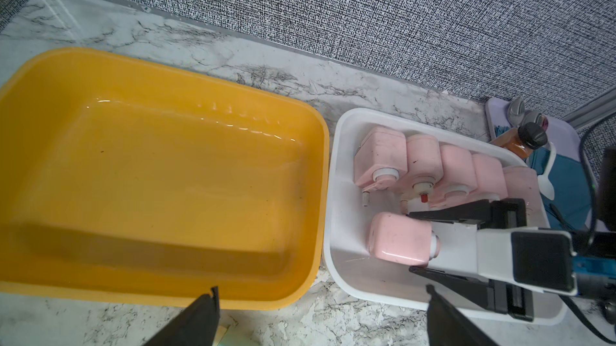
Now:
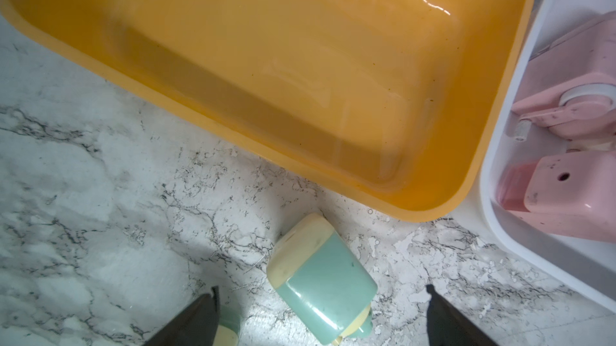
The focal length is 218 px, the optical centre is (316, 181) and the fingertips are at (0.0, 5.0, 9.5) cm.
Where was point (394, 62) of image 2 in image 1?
[266, 181]
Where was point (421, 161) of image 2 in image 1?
[301, 245]
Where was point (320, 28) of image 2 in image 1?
[206, 176]
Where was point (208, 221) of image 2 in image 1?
out of view
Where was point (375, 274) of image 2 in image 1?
out of view
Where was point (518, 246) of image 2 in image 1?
[366, 293]
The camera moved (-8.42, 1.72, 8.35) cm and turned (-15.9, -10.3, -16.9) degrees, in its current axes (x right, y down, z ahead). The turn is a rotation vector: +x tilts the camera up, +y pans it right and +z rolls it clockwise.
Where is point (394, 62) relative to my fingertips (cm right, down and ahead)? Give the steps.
Same point in image 1: (266, 181)
Lens distortion: small
With the camera's turn undone = (266, 181) rotated by (15.9, 10.3, 16.9) degrees = (316, 111)
Parallax in x = 316 − 394 = -78 px
Pixels from centre = 316 − 316 = 0 px
Depth = (focal length × move right − pixels from centre × move ahead) ÷ parallax = (218 × (-8.42) − 0 × 8.35) ÷ (-78) = (-1835.56 − 0) ÷ (-78) = -1835.56 ÷ (-78) = 23.5 cm
Right of the camera ≈ 8.5 cm
Down from the camera ≈ -12.1 cm
From the fingertips = (right, down, depth) − fingertips = (8.5, -12.1, 23.5) − (0.0, 5.0, 9.5) = (8.5, -17.1, 14.0) cm
Would closing now pinch that exact spot? no
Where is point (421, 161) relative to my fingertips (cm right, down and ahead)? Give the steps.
Same point in image 1: (301, 245)
Lens distortion: small
With the camera's turn undone = (301, 245) rotated by (15.9, 10.3, 16.9) degrees = (331, 182)
Parallax in x = 331 − 421 = -90 px
Pixels from centre = 331 − 316 = 15 px
Depth = (focal length × move right − pixels from centre × move ahead) ÷ parallax = (218 × (-8.42) − 15 × 8.35) ÷ (-90) = (-1835.56 − 125.25) ÷ (-90) = -1960.81 ÷ (-90) = 21.8 cm
Right of the camera = (x − centre x) × depth ÷ focal length = (421 − 316) × 21.8 ÷ 218 = 10.5 cm
Down from the camera = (y − centre y) × depth ÷ focal length = (161 − 181) × 21.8 ÷ 218 = -2.0 cm
From the fingertips = (right, down, depth) − fingertips = (10.5, -2.0, 21.8) − (0.0, 5.0, 9.5) = (10.5, -7.0, 12.3) cm
Would closing now pinch that exact spot? no
